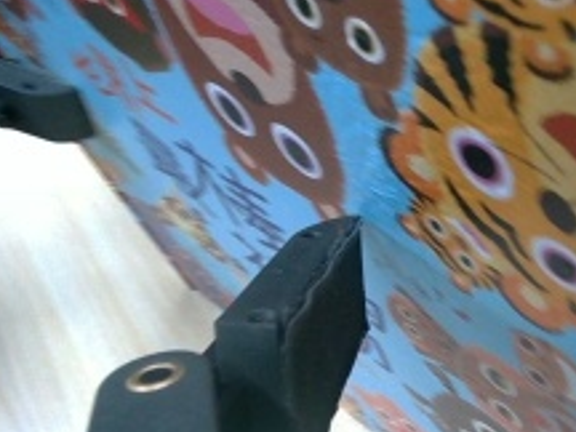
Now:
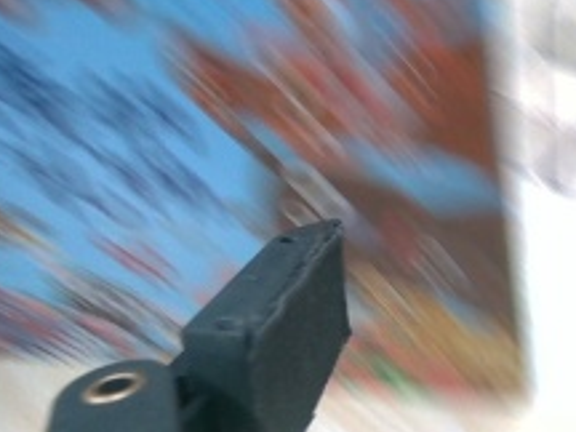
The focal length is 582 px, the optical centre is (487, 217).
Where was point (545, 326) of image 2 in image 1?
out of view
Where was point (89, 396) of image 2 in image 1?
on the gripper
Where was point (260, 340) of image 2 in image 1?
on the gripper
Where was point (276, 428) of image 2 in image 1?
on the gripper
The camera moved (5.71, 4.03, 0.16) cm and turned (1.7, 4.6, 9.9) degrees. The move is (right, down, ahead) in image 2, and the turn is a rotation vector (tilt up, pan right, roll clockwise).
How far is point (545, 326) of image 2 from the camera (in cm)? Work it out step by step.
Match in image 1: out of view, so can't triangulate
Estimated depth ≈ 25.9 cm
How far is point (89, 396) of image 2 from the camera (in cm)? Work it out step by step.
Match in image 1: it moves with the camera, so can't triangulate
Estimated depth ≈ 6.0 cm
